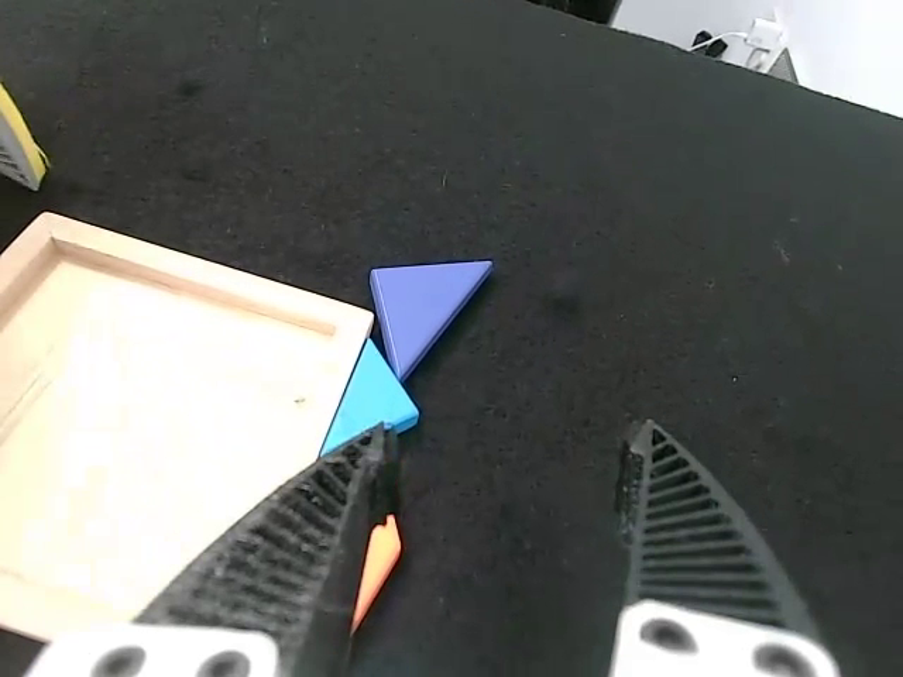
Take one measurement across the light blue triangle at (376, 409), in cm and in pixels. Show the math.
Actual span ≈ 2.3 cm
Edge pixels: (344, 396), (413, 425)
Span in pixels = √((413 − 344)² + (425 − 396)²) = 75 px
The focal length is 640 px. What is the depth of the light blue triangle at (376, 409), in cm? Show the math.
Depth = focal length × actual span ÷ span in pixels = 640 × 2.3 ÷ 75 = 19.6 cm
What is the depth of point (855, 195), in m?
0.308
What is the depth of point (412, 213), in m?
0.255
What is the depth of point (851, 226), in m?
0.294
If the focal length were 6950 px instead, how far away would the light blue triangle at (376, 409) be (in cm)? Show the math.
Depth = focal length × actual span ÷ span in pixels = 6950 × 2.3 ÷ 75 = 213.1 cm
